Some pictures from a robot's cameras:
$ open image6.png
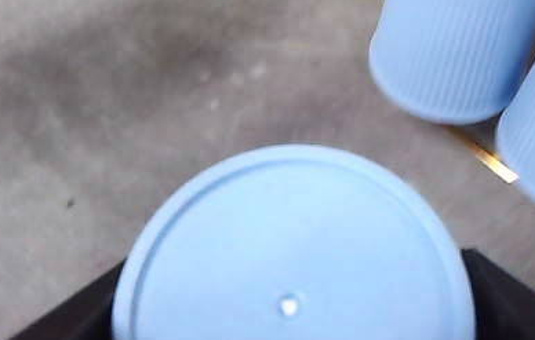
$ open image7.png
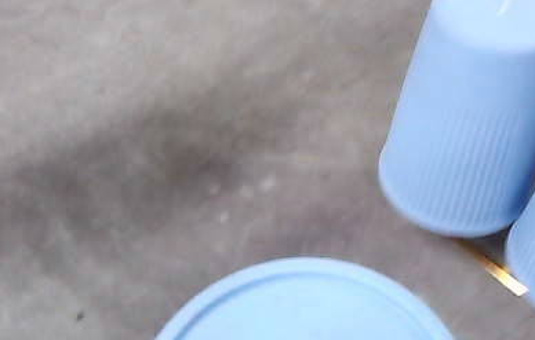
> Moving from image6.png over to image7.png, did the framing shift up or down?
Up
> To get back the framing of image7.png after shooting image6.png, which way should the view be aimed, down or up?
Up
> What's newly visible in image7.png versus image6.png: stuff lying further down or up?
Up
